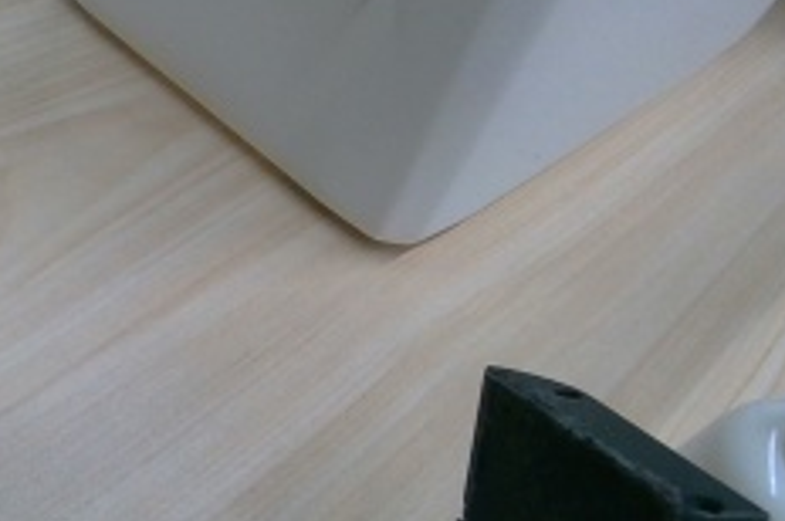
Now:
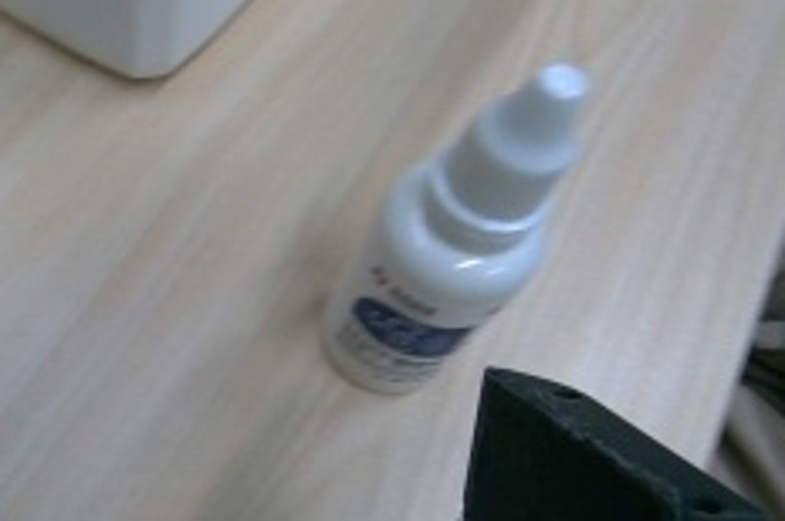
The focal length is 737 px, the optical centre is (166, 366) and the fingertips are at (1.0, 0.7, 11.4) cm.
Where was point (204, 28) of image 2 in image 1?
[461, 210]
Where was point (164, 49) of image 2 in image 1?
[422, 218]
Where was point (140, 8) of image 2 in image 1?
[415, 170]
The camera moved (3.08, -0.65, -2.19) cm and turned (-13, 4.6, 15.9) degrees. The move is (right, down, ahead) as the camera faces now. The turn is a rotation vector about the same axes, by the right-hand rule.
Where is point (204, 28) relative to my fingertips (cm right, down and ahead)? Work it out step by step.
Match in image 1: (461, 210)
Lens distortion: small
Corrected for the turn = (461, 210) rotated by (13, -4.6, -15.9) degrees = (337, -42)
Disparity in x = 337 − 204 = 133 px
Pixels from centre = 337 − 166 = 171 px
Depth = (focal length × move right − pixels from centre × move ahead) / disparity = (737 × 3.08 − 171 × (-2.19)) / 133 = (2269.96 − (-374.49)) / 133 = 2644.45 / 133 = 19.9 cm
Right of the camera = (x − centre x) × depth / focal length = (204 − 166) × 19.9 / 737 = 1.0 cm
Down from the camera = (y − centre y) × depth / focal length = (28 − 366) × 19.9 / 737 = -9.1 cm
From the fingertips = (right, down, depth) − fingertips = (1.0, -9.1, 19.9) − (1.0, 0.7, 11.4) = (0.0, -9.8, 8.5) cm
Would the fingertips close on that exact spot? no
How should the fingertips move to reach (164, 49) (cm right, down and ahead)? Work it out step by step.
Match in image 1: (422, 218)
Lens distortion: small
Corrected for the turn = (422, 218) rotated by (13, -4.6, -15.9) degrees = (300, -23)
Disparity in x = 300 − 164 = 136 px
Pixels from centre = 300 − 166 = 134 px
Depth = (focal length × move right − pixels from centre × move ahead) / disparity = (737 × 3.08 − 134 × (-2.19)) / 136 = (2269.96 − (-293.46)) / 136 = 2563.42 / 136 = 18.8 cm
Right of the camera = (x − centre x) × depth / focal length = (164 − 166) × 18.8 / 737 = -0.1 cm
Down from the camera = (y − centre y) × depth / focal length = (49 − 366) × 18.8 / 737 = -8.1 cm
From the fingertips = (right, down, depth) − fingertips = (-0.1, -8.1, 18.8) − (1.0, 0.7, 11.4) = (-1.1, -8.8, 7.4) cm
Would the fingertips close on that exact spot? no
